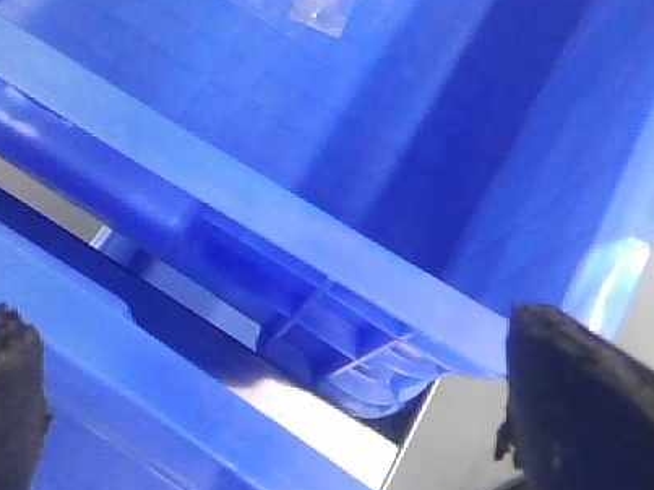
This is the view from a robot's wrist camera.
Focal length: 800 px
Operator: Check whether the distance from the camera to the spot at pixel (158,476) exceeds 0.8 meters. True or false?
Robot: False.
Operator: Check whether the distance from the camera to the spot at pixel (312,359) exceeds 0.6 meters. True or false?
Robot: False.
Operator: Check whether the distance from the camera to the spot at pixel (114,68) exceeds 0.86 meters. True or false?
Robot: False.
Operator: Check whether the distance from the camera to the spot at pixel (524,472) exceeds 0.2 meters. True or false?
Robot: False.
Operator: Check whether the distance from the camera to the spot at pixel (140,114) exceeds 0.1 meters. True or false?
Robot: True.
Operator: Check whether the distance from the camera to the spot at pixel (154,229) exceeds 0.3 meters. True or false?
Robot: False.
